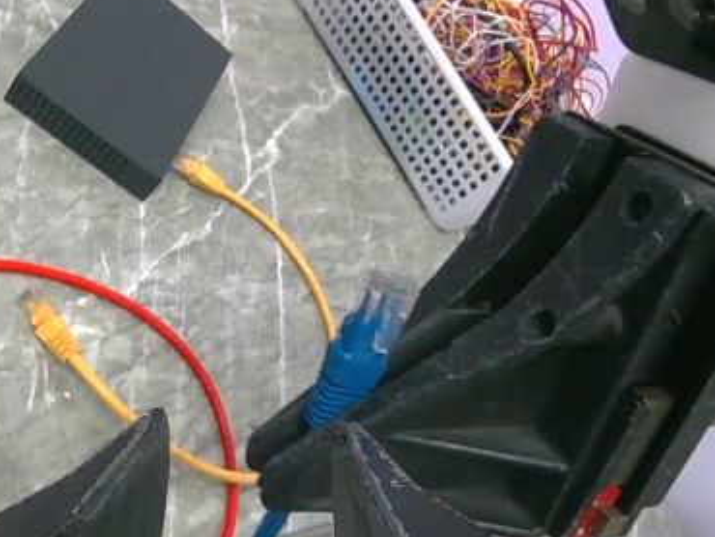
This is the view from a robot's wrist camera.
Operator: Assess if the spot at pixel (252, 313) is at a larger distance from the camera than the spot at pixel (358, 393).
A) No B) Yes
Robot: B
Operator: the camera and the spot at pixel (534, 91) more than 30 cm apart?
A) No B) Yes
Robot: B
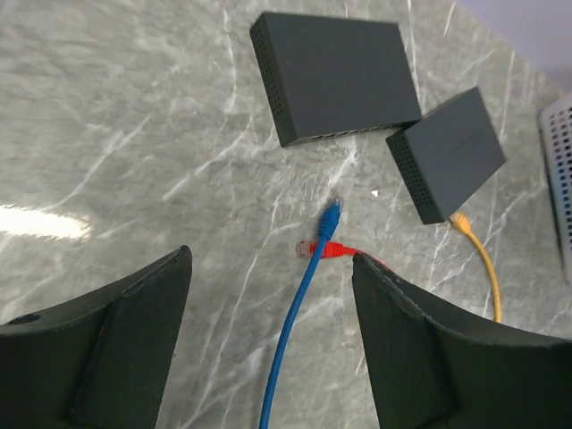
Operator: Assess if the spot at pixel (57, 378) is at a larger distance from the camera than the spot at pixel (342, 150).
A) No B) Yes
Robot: A
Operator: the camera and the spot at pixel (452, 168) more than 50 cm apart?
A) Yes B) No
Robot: B
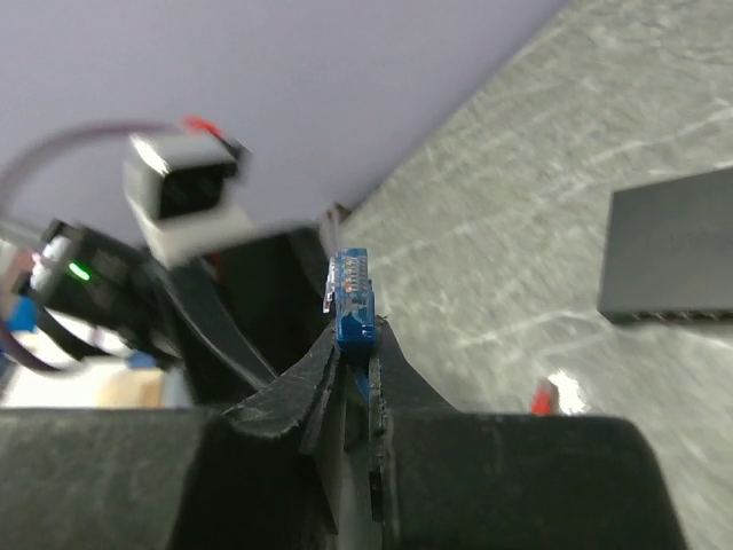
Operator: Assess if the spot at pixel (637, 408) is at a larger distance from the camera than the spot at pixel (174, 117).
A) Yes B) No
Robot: B
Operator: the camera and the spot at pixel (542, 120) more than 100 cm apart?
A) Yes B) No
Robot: B
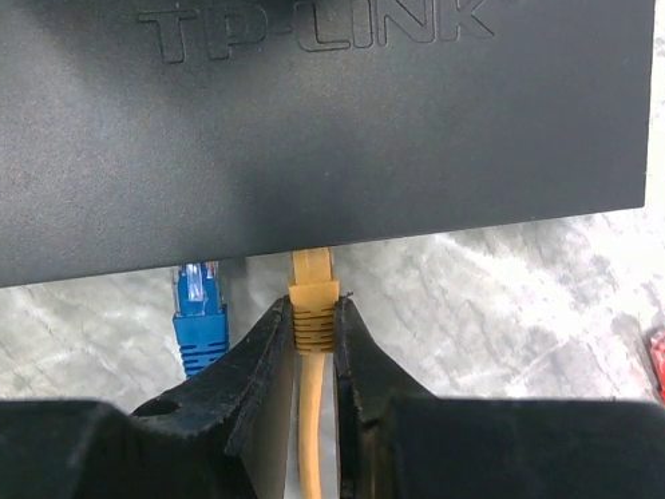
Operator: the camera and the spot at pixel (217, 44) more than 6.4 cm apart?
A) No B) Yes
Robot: B
